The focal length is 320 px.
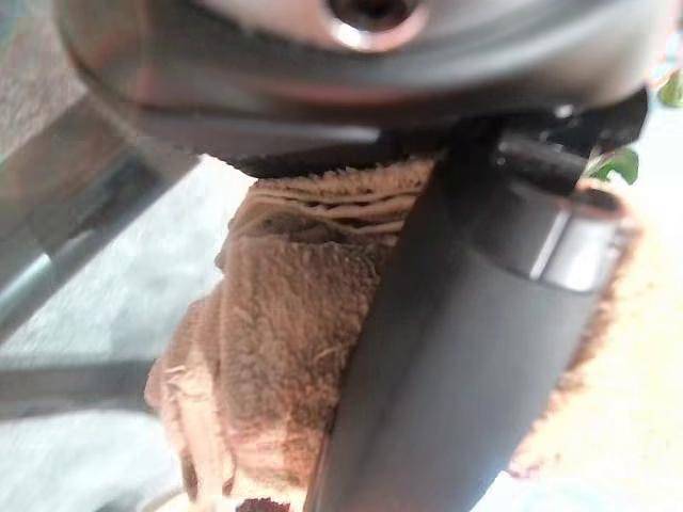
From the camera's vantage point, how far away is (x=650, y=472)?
0.268 ft

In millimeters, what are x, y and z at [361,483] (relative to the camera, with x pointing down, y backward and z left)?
(46, -70, -1)

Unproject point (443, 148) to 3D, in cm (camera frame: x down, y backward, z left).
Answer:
(-2.3, -6.3, -1.7)

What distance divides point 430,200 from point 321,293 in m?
0.032

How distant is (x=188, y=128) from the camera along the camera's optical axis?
5.9 cm

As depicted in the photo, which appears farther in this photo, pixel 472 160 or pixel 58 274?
pixel 58 274

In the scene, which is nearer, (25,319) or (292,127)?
(292,127)

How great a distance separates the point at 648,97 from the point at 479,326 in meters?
0.046

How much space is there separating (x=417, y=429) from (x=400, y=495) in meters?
0.016

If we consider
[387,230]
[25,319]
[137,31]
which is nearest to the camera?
[137,31]

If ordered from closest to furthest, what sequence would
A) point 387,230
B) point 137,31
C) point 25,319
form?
point 137,31, point 387,230, point 25,319

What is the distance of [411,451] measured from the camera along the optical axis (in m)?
0.064

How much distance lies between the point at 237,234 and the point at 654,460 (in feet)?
0.389

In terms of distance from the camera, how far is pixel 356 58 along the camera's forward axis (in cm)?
4.6

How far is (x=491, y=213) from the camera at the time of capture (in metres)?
0.054

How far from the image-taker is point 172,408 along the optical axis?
83 mm

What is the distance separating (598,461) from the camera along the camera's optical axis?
0.079 metres

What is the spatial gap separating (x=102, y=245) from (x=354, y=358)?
0.215 metres

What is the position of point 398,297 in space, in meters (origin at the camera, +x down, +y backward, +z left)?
(0.006, -0.065, -0.009)

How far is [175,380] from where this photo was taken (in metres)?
0.083

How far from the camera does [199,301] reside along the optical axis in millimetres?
89

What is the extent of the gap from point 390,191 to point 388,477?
0.060m

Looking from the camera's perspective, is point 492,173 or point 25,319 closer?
point 492,173
